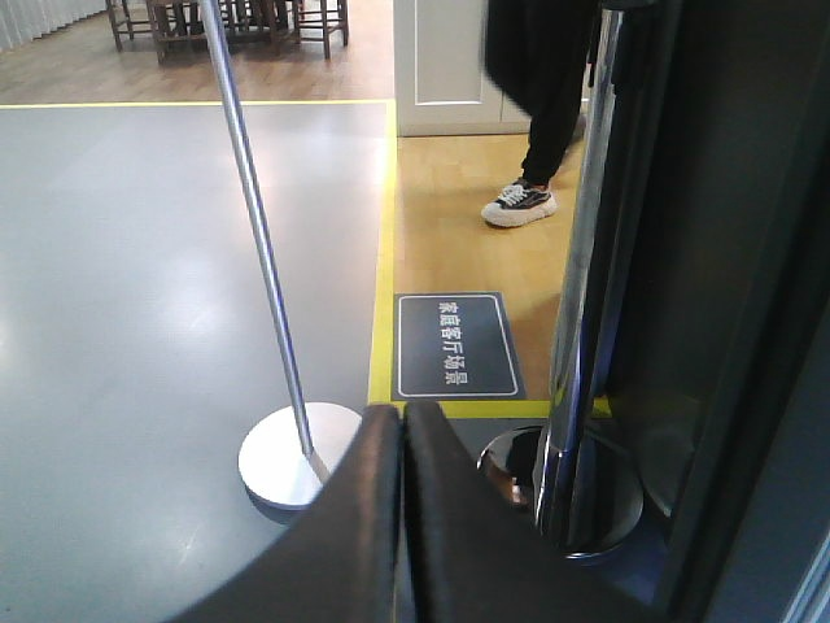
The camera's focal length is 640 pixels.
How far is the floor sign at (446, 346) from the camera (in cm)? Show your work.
True span: about 29.9 cm
Edges: (395, 347), (513, 345)
Span in pixels = sqrt((513 - 395)^2 + (347 - 345)^2) = 118 px
Depth = focal length * true span / span in pixels = 640 * 29.9 / 118 = 162.2 cm
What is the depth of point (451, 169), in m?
2.641
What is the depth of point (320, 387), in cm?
151.4
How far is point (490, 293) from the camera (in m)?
1.825
